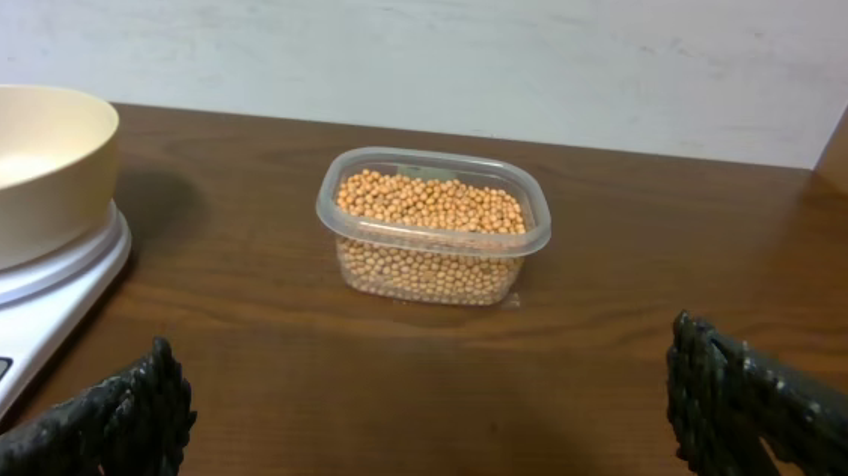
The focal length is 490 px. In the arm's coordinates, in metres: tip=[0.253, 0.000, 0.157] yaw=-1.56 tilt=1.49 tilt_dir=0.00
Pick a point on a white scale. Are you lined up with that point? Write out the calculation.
White scale: at (11, 312)
Going straight down, the gripper lands: below the image
Offset right in the image ≈ -0.215 m
Offset up in the image ≈ 0.143 m
Image right, in the arm's axes = (cos(yaw), sin(yaw)) = (cos(-1.56), sin(-1.56)) = (0.011, -1.000)
Image up, in the arm's axes = (-sin(yaw), cos(yaw)) = (1.000, 0.011)
Move = offset right × image right + offset up × image up = -0.215 × (0.011, -1.000) + 0.143 × (1.000, 0.011) = (0.141, 0.217) m
Goal = tip + move = (0.253, 0.000) + (0.141, 0.217) = (0.394, 0.217) m
Length of the move = √(0.141² + 0.217²) = 0.259 m
Lined up (within 0.02 m)? 0.259 ≥ 0.02, so no
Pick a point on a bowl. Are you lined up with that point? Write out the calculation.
Bowl: at (23, 137)
Going straight down, the gripper lands: below the image
Offset right in the image ≈ -0.281 m
Offset up in the image ≈ 0.268 m
Image right, in the arm's axes = (cos(yaw), sin(yaw)) = (cos(-1.56), sin(-1.56)) = (0.011, -1.000)
Image up, in the arm's axes = (-sin(yaw), cos(yaw)) = (1.000, 0.011)
Move = offset right × image right + offset up × image up = -0.281 × (0.011, -1.000) + 0.268 × (1.000, 0.011) = (0.265, 0.284) m
Goal = tip + move = (0.253, 0.000) + (0.265, 0.284) = (0.518, 0.284) m
Length of the move = √(0.265² + 0.284²) = 0.388 m
Lined up (within 0.02 m)? 0.388 ≥ 0.02, so no
